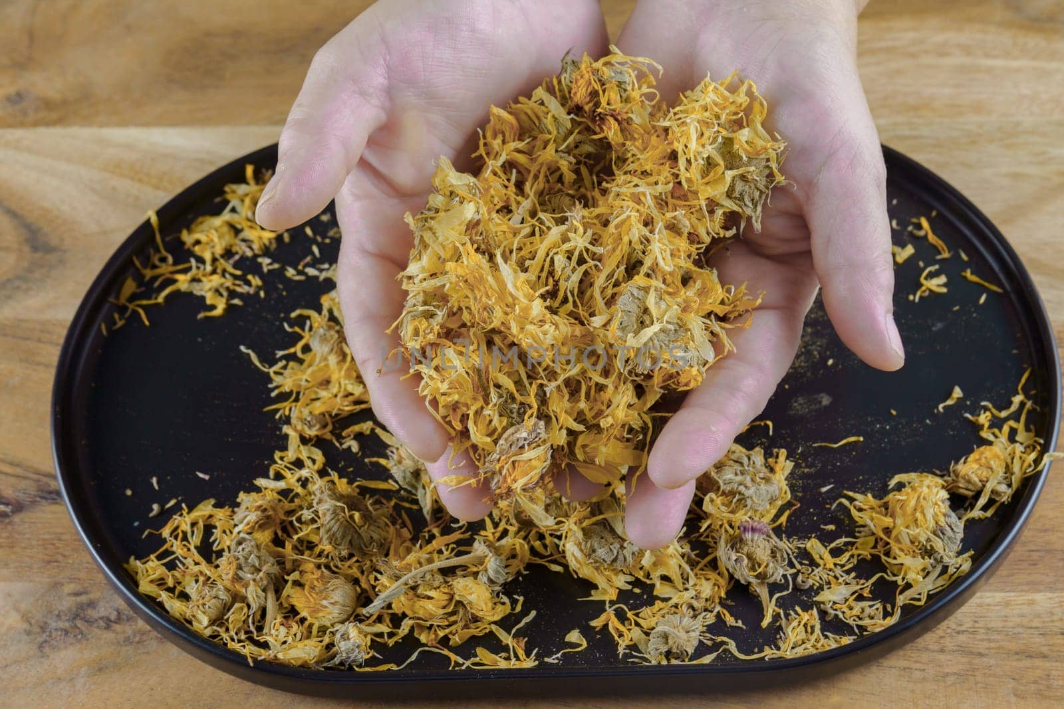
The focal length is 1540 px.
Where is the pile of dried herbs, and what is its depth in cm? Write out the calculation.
Position in the image: (581, 268)
Opposite edges: (460, 482), (705, 80)
Span in the image = √((705 - 460)² + (482 - 80)²) = 471 px
Actual span ≈ 13.0 cm
Depth = focal length × actual span / span in the image = 1540 × 13.0 / 471 = 42.5 cm
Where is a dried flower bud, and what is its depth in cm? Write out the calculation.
Position in the image: (755, 558)
Opposite edges: (739, 525), (771, 616)
Span in the image = √((771 - 739)² + (616 - 525)²) = 96 px
Actual span ≈ 2.7 cm
Depth = focal length × actual span / span in the image = 1540 × 2.7 / 96 = 43.3 cm
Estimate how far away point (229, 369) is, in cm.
49.5
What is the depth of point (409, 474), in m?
0.461
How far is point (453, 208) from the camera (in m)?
0.424
